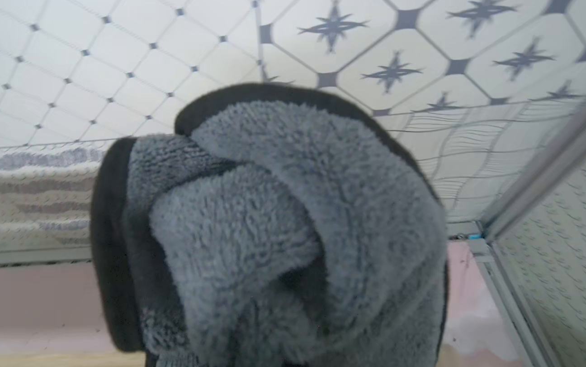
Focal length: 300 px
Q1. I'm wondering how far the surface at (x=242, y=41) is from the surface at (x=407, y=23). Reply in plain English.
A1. It comes to 6.1 inches.

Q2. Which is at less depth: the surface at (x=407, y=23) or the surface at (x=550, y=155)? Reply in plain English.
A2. It's the surface at (x=407, y=23).

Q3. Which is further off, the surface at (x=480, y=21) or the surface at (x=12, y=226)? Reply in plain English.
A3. Looks like the surface at (x=12, y=226).

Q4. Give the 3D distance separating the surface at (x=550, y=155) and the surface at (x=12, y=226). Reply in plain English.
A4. Around 33.8 inches.

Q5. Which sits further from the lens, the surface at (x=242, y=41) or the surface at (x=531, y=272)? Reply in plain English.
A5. The surface at (x=531, y=272) is further.

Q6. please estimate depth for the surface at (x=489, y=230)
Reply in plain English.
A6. The surface at (x=489, y=230) sits about 23.7 inches away.

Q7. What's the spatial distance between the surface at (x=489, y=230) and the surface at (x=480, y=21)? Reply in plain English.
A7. 16.1 inches or so.

